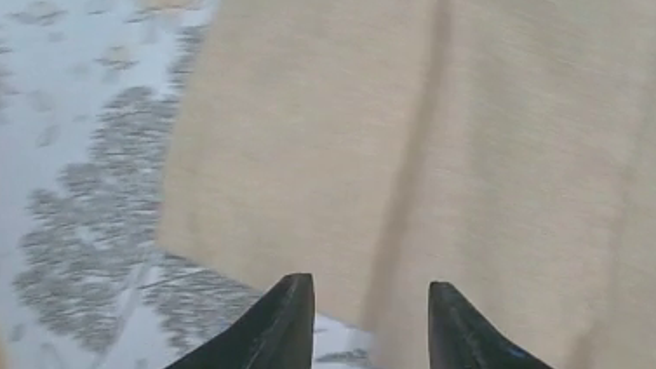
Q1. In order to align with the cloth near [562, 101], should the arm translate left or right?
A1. right

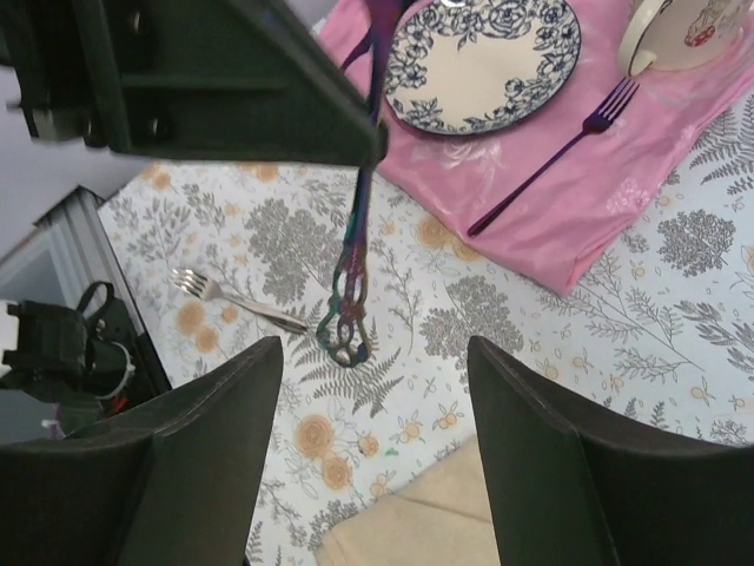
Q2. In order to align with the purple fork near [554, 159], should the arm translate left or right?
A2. right

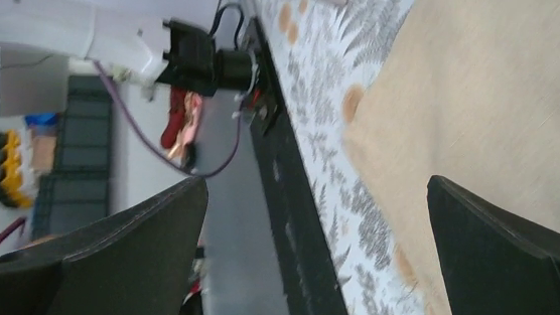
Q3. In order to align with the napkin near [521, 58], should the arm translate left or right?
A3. right

